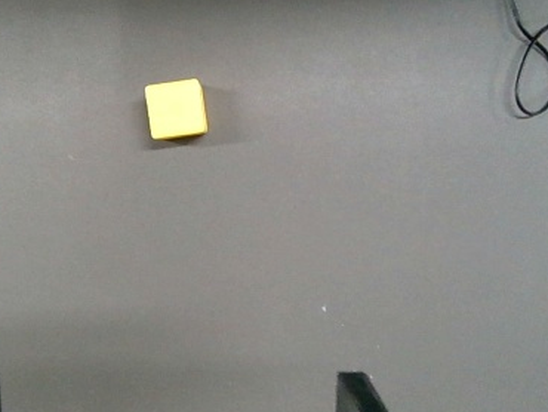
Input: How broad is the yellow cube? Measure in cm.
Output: 5.2 centimeters
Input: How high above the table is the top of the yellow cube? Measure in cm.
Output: 5.2 centimeters
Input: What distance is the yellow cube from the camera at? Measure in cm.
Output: 52.8 centimeters
